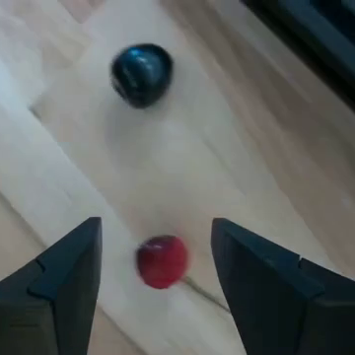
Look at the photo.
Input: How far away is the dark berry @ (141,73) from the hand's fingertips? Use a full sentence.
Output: The separation between the fingertips and the dark berry @ (141,73) measures 0.059 metres.
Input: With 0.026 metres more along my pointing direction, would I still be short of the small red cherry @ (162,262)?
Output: no
